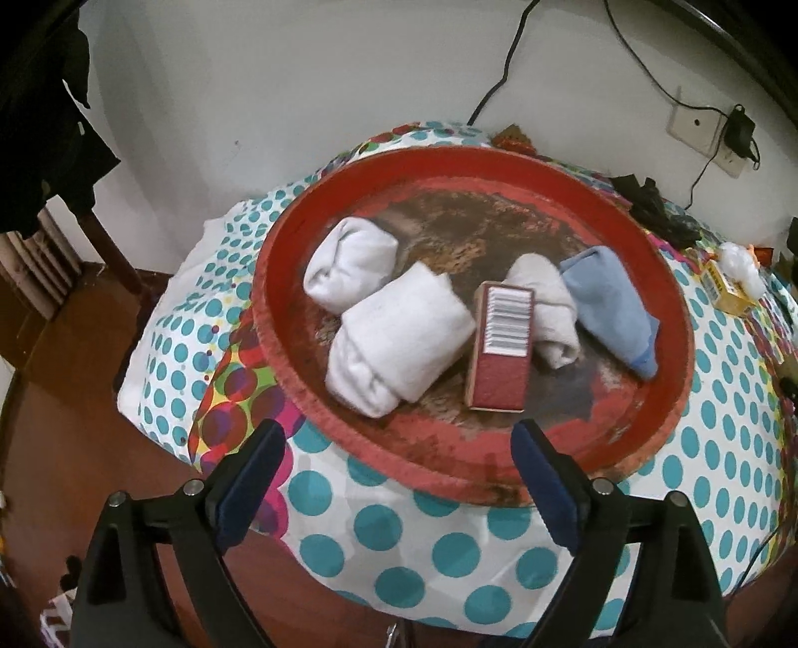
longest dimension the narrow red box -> close to 6.0 cm
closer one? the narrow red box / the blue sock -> It looks like the narrow red box is nearer.
